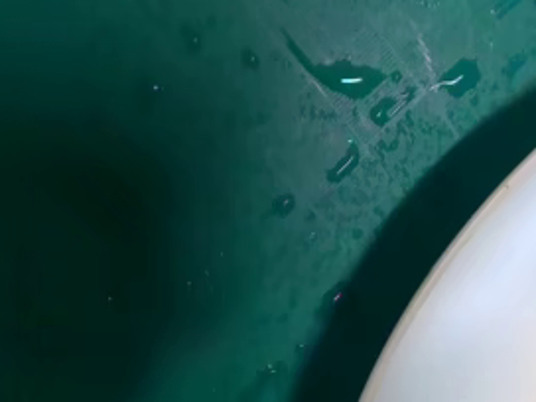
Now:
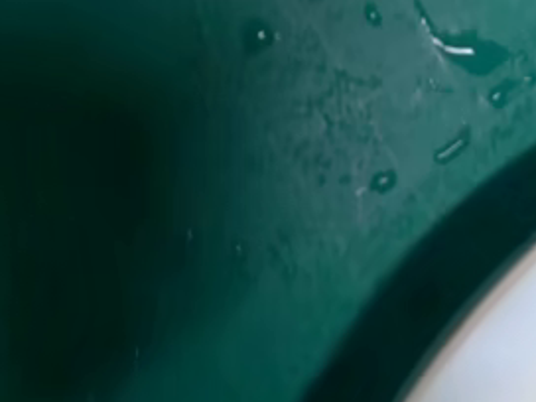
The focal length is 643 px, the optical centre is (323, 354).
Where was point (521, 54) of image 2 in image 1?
[395, 74]
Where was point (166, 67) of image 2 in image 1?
[69, 129]
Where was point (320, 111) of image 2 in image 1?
[214, 149]
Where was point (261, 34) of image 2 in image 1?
[155, 87]
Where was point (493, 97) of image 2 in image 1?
[375, 116]
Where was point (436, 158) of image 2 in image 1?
[329, 178]
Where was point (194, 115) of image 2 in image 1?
[100, 167]
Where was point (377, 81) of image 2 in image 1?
[263, 116]
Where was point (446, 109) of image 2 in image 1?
[331, 132]
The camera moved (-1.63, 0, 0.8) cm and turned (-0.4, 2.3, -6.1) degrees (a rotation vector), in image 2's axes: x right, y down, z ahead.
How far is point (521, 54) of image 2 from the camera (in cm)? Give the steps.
Same point in image 1: (395, 74)
Lens distortion: small
Without the rotation = (395, 74) rotated by (0.4, -2.3, 6.1) degrees = (399, 78)
Parallax in x = 399 - 521 = -122 px
Pixels from centre = 399 - 323 = 76 px
Depth = (focal length * move right - pixels from centre * move ahead) / parallax = (643 * (-1.63) - 76 * 0.8) / (-122) = (-1048.09 - 60.8) / (-122) = -1108.89 / (-122) = 9.1 cm
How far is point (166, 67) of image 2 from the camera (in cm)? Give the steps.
Same point in image 1: (69, 129)
Lens distortion: small
Without the rotation = (69, 129) rotated by (0.4, -2.3, 6.1) degrees = (64, 93)
Parallax in x = 64 - 166 = -102 px
Pixels from centre = 64 - 323 = -259 px
Depth = (focal length * move right - pixels from centre * move ahead) / parallax = (643 * (-1.63) - (-259) * 0.8) / (-102) = (-1048.09 - (-207.2)) / (-102) = -840.89 / (-102) = 8.2 cm
